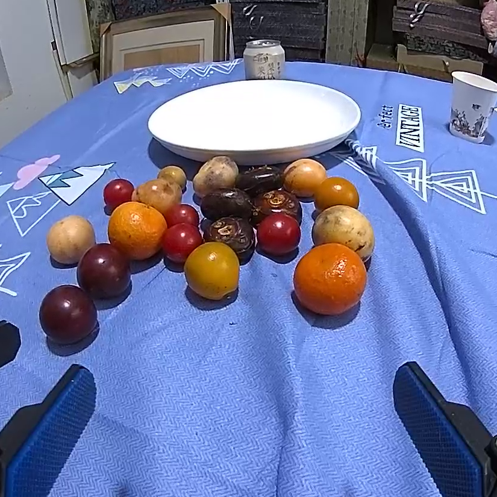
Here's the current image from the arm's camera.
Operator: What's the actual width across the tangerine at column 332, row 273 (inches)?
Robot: 1.7
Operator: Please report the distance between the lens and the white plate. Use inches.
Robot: 18.0
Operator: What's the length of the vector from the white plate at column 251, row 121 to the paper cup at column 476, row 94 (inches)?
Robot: 11.6
